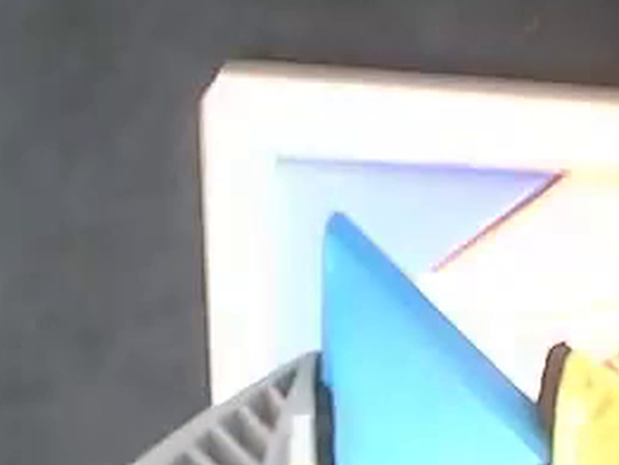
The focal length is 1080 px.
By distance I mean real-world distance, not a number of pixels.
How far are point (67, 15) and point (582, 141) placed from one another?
0.089 m

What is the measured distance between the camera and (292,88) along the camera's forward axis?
0.584 feet

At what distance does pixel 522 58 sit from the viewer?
6.92 inches

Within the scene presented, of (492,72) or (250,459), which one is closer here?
(250,459)

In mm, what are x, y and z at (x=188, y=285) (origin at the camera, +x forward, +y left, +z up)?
(204, 22, -10)

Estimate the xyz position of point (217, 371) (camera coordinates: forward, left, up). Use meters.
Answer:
(0.202, 0.017, -0.026)

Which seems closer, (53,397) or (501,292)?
(501,292)

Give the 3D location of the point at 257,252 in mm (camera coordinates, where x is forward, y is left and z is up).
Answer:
(190, 9, -4)

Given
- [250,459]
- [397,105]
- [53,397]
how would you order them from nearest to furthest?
1. [250,459]
2. [397,105]
3. [53,397]

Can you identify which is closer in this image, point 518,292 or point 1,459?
point 518,292

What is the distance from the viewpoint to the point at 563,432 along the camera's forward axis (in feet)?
0.371

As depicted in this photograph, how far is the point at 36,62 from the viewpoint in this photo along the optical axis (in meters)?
0.191

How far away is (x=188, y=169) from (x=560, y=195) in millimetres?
66

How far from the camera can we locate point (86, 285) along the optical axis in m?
0.208

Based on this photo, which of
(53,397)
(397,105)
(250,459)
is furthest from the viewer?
(53,397)

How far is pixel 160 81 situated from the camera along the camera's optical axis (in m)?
0.188

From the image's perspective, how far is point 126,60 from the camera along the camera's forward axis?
0.188 meters

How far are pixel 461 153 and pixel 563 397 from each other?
0.224 feet

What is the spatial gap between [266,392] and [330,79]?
2.85 inches

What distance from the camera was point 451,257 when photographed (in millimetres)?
185

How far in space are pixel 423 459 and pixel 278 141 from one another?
75 millimetres

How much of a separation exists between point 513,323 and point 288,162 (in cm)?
4.9

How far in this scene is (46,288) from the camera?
20.9 centimetres
